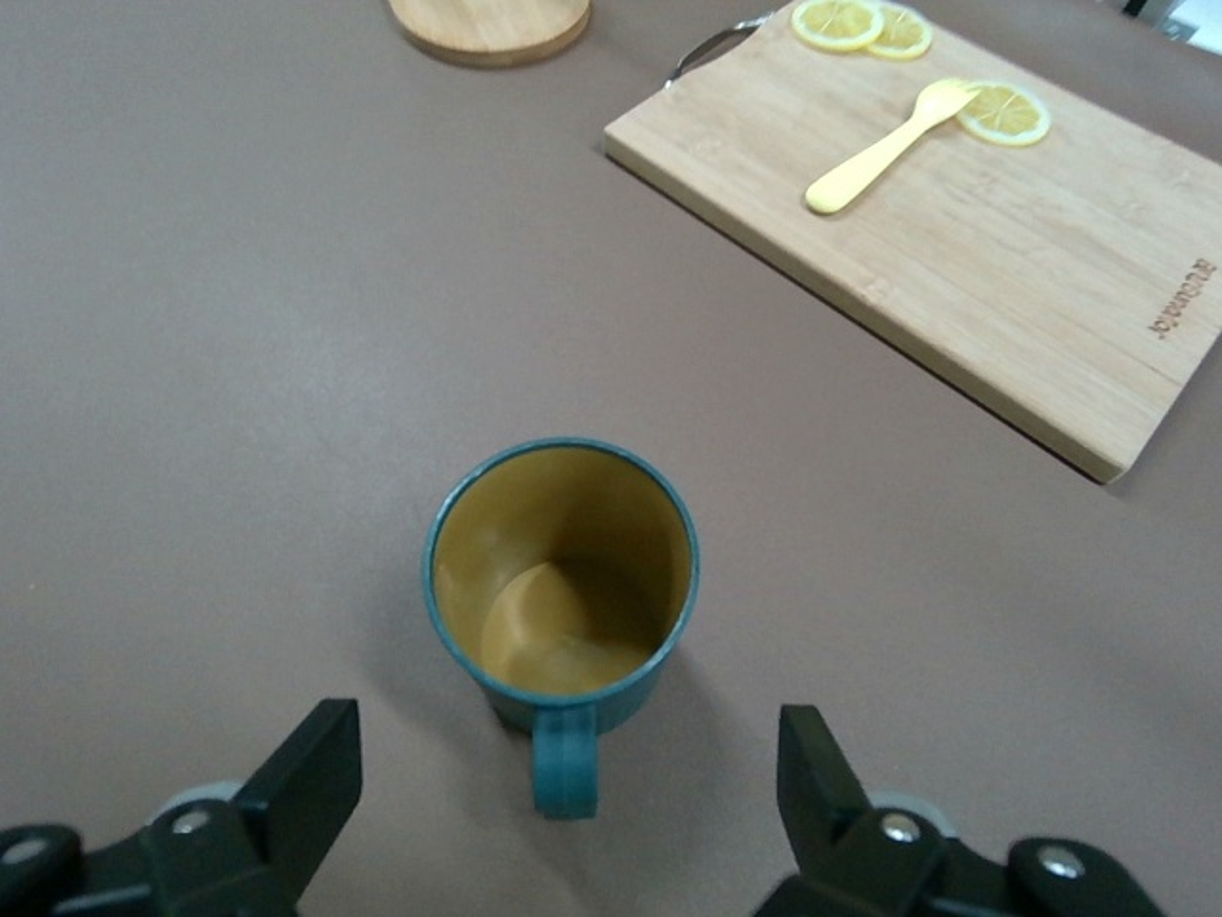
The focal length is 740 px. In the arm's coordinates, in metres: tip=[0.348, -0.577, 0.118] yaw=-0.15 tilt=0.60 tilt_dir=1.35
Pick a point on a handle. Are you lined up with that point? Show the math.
Handle: pixel (566, 736)
Going straight down, the gripper lands at: (574, 771)
Gap right in the picture ≈ -0.002 m
Gap up in the picture ≈ 0.009 m
Picture right, in the arm's axes = (cos(yaw), sin(yaw)) = (cos(-0.15), sin(-0.15)) = (0.989, -0.149)
Picture up, in the arm's axes = (-sin(yaw), cos(yaw)) = (0.149, 0.989)
Move = gap right * picture right + gap up * picture up = -0.002 * (0.989, -0.149) + 0.009 * (0.149, 0.989) = (-0.001, 0.009) m
Target = tip + move = (0.348, -0.577) + (-0.001, 0.009) = (0.347, -0.568) m
Length of the move = sqrt((-0.001)^2 + 0.009^2) = 0.009 m
Lined up (within 0.02 m)? 0.009 < 0.02, so yes
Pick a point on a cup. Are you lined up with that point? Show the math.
Cup: pixel (562, 554)
Going straight down, the gripper lands at: (574, 771)
Gap right in the picture ≈ -0.007 m
Gap up in the picture ≈ 0.095 m
Picture right, in the arm's axes = (cos(yaw), sin(yaw)) = (cos(-0.15), sin(-0.15)) = (0.989, -0.149)
Picture up, in the arm's axes = (-sin(yaw), cos(yaw)) = (0.149, 0.989)
Move = gap right * picture right + gap up * picture up = -0.007 * (0.989, -0.149) + 0.095 * (0.149, 0.989) = (0.007, 0.095) m
Target = tip + move = (0.348, -0.577) + (0.007, 0.095) = (0.355, -0.482) m
Length of the move = sqrt(0.007^2 + 0.095^2) = 0.095 m
Lined up (within 0.02 m)? 0.095 >= 0.02, so no
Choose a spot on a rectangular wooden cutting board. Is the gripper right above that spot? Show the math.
Rectangular wooden cutting board: pixel (1045, 272)
Going straight down, the gripper lands at: (574, 771)
Gap right in the picture ≈ 0.245 m
Gap up in the picture ≈ 0.249 m
Picture right, in the arm's axes = (cos(yaw), sin(yaw)) = (cos(-0.15), sin(-0.15)) = (0.989, -0.149)
Picture up, in the arm's axes = (-sin(yaw), cos(yaw)) = (0.149, 0.989)
Move = gap right * picture right + gap up * picture up = 0.245 * (0.989, -0.149) + 0.249 * (0.149, 0.989) = (0.279, 0.210) m
Target = tip + move = (0.348, -0.577) + (0.279, 0.210) = (0.627, -0.367) m
Length of the move = sqrt(0.279^2 + 0.210^2) = 0.349 m
Lined up (within 0.02 m)? 0.349 >= 0.02, so no
